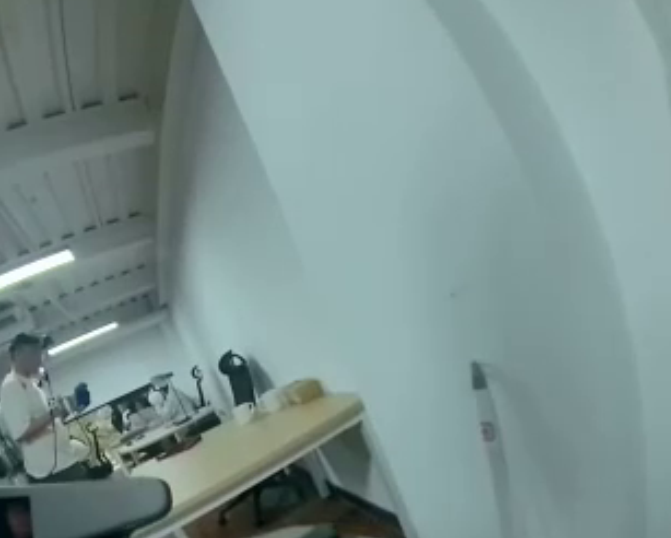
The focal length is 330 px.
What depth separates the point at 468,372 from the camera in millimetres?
480

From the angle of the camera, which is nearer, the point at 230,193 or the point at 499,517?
the point at 499,517

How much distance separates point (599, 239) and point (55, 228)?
162.71 inches

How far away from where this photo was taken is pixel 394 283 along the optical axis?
0.578m

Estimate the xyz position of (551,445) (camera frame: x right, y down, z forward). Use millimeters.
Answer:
(314, 233, 373)

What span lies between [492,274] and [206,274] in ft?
8.210

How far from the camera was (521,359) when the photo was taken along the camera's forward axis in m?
0.402

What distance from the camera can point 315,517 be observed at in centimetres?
164.6

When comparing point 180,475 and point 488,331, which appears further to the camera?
point 180,475

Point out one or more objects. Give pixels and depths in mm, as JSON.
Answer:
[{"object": "handle", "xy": [488, 449], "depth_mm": 449}]

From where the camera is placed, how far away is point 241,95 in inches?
33.58

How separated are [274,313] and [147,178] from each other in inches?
95.07

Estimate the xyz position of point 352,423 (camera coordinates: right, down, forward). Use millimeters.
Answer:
(65, 557, 1109)

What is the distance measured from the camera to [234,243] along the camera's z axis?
1.931 metres

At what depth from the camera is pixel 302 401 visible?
1.462 meters

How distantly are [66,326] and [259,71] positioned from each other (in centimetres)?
520.6

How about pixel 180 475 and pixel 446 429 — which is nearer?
pixel 446 429

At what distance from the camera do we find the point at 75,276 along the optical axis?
12.780 ft
